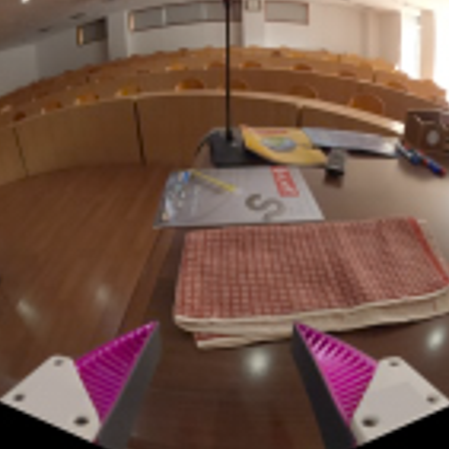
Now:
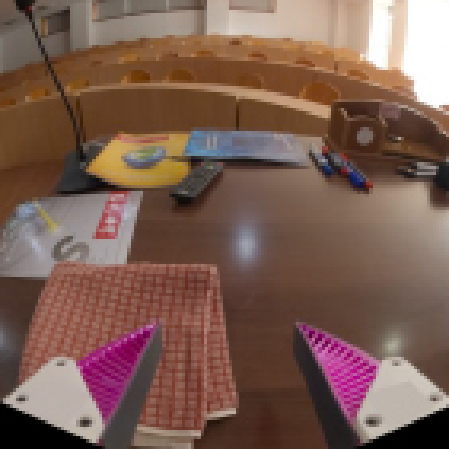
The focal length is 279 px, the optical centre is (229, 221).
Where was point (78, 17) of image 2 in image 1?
[115, 26]
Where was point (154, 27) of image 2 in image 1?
[192, 38]
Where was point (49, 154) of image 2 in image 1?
[103, 157]
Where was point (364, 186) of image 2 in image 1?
[440, 173]
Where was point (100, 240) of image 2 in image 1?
[287, 197]
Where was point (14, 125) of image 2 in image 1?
[65, 127]
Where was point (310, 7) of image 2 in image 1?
[342, 19]
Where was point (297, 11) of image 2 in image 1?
[331, 22]
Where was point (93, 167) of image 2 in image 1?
[251, 146]
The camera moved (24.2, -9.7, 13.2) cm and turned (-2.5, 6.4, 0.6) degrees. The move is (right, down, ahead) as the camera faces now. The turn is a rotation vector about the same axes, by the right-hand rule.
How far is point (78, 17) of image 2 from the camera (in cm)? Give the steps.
Match in image 1: (115, 26)
Lens distortion: too large to triangulate
Depth by eye ≈ 491.6 cm
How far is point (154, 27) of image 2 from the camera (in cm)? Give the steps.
Match in image 1: (192, 38)
Lens distortion: too large to triangulate
Depth by eye ≈ 575.3 cm
